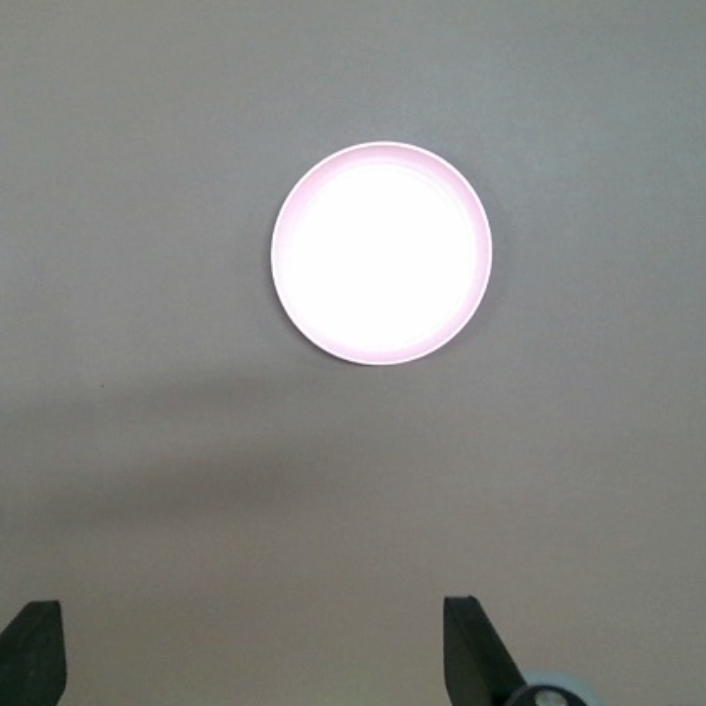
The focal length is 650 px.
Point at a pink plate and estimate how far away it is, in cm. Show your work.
Pixel: (383, 246)
Edge pixels: (271, 253), (491, 253)
Size in the image = 491 - 271 = 220 px
True size ≈ 19.5 cm
Distance from the camera = focal length × true size / size in the image = 650 × 19.5 / 220 = 57.6 cm
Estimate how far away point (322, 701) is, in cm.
67.9
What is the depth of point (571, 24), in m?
0.56
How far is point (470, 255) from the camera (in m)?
0.58
